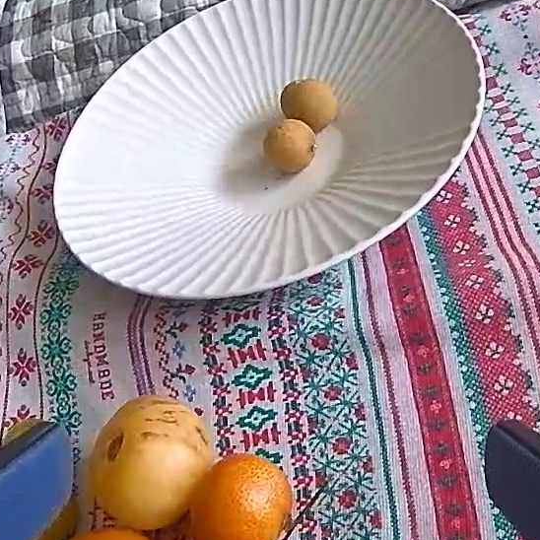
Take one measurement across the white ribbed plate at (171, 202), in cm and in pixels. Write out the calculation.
Real size ≈ 20.7 cm
Edges: (62, 234), (471, 41)
Apparent size = √((471 − 62)² + (234 − 41)²) = 452 px
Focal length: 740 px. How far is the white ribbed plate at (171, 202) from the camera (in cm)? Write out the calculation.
Depth = focal length × real size / apparent size = 740 × 20.7 / 452 = 33.9 cm
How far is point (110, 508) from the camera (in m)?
0.251
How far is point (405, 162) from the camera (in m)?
0.303
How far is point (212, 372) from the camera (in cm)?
29.6
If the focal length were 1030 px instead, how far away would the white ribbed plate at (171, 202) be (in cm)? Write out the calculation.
Depth = focal length × real size / apparent size = 1030 × 20.7 / 452 = 47.2 cm
